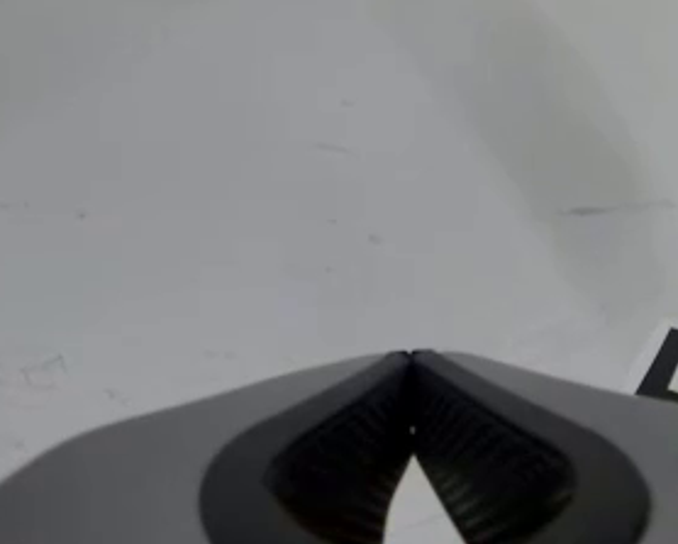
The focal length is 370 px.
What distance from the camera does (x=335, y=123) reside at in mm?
289

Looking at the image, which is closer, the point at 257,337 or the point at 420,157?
the point at 257,337

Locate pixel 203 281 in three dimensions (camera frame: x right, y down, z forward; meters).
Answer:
(-0.098, 0.009, 0.270)

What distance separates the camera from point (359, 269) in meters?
0.306

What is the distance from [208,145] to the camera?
261mm

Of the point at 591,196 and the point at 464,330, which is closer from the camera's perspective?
the point at 464,330

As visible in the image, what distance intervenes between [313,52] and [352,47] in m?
0.038

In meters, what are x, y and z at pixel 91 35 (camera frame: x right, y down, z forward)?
(-0.199, -0.166, 0.223)

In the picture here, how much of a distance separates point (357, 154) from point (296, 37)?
0.378 feet

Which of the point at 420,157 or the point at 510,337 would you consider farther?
the point at 510,337

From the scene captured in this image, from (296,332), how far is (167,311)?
0.315 feet

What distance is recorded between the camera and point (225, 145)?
0.868ft

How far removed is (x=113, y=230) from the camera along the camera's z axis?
24.7 cm

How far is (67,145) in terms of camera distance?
230mm

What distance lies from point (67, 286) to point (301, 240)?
17.4 cm

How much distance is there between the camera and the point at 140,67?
238 mm

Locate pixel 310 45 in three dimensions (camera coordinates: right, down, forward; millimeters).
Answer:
(-30, -191, 276)

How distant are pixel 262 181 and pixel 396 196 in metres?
0.115

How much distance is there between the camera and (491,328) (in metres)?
0.354

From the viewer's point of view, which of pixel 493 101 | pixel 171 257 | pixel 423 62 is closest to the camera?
pixel 171 257

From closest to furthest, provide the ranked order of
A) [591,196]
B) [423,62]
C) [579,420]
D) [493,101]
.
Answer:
[579,420]
[423,62]
[493,101]
[591,196]

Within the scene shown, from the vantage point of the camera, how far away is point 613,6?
420 millimetres

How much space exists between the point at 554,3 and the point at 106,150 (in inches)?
22.43
